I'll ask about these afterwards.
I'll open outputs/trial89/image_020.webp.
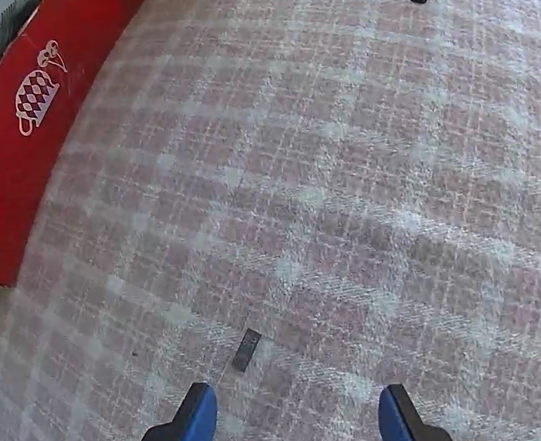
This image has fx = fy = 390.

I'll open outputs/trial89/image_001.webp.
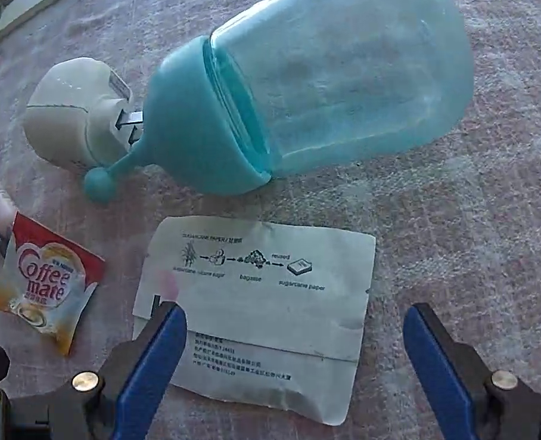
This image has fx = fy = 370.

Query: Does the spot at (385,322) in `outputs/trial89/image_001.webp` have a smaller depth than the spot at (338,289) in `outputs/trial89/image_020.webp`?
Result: Yes
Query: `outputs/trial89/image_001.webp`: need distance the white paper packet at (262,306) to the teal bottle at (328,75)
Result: About 0.086 m
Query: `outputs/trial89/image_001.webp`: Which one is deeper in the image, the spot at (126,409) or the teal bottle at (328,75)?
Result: The teal bottle at (328,75)
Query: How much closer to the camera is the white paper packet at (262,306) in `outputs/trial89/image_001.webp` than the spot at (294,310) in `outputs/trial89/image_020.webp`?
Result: 0.038 m
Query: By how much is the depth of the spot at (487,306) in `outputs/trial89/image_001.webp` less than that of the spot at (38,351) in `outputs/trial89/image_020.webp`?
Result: 0.091 m
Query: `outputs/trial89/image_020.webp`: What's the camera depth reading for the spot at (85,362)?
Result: About 0.201 m
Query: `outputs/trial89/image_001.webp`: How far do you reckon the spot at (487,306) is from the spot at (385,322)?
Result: About 0.042 m
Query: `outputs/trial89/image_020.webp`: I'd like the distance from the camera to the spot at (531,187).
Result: About 0.160 m
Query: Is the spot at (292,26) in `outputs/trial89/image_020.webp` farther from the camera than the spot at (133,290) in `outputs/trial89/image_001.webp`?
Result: Yes
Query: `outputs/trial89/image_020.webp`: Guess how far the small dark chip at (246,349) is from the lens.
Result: About 0.174 m
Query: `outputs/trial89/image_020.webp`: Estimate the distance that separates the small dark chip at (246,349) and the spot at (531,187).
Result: About 0.162 m
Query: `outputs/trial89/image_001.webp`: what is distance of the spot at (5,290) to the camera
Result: About 0.166 m
